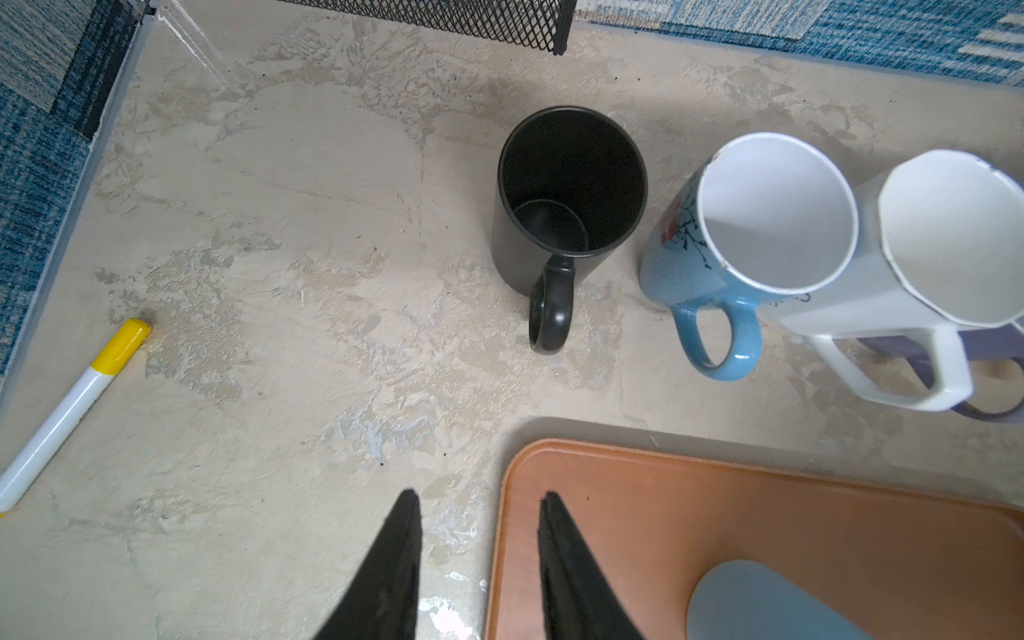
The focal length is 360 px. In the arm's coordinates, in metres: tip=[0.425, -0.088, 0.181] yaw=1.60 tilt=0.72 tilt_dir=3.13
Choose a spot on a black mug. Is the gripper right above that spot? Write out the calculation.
Black mug: pixel (570, 203)
Where the gripper would land: (480, 449)
Gap right in the picture ~ 0.069 m
Gap up in the picture ~ 0.169 m
Picture right, in the arm's axes = (cos(yaw), sin(yaw)) = (cos(1.60), sin(1.60)) = (-0.029, 1.000)
Picture up, in the arm's axes = (-sin(yaw), cos(yaw)) = (-1.000, -0.029)
Move = gap right * picture right + gap up * picture up = 0.069 * (-0.029, 1.000) + 0.169 * (-1.000, -0.029) = (-0.171, 0.064) m
Target = tip + move = (0.425, -0.088) + (-0.171, 0.064) = (0.254, -0.024) m
Length of the move = sqrt((-0.171)**2 + 0.064**2) = 0.183 m
Lined up (within 0.02 m)? 0.183 >= 0.02, so no
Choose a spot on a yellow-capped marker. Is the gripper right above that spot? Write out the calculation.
Yellow-capped marker: pixel (80, 403)
Where the gripper would land: (480, 449)
Gap right in the picture ~ -0.270 m
Gap up in the picture ~ 0.030 m
Picture right, in the arm's axes = (cos(yaw), sin(yaw)) = (cos(1.60), sin(1.60)) = (-0.029, 1.000)
Picture up, in the arm's axes = (-sin(yaw), cos(yaw)) = (-1.000, -0.029)
Move = gap right * picture right + gap up * picture up = -0.270 * (-0.029, 1.000) + 0.030 * (-1.000, -0.029) = (-0.022, -0.271) m
Target = tip + move = (0.425, -0.088) + (-0.022, -0.271) = (0.403, -0.359) m
Length of the move = sqrt((-0.022)**2 + (-0.271)**2) = 0.272 m
Lined up (within 0.02 m)? 0.272 >= 0.02, so no
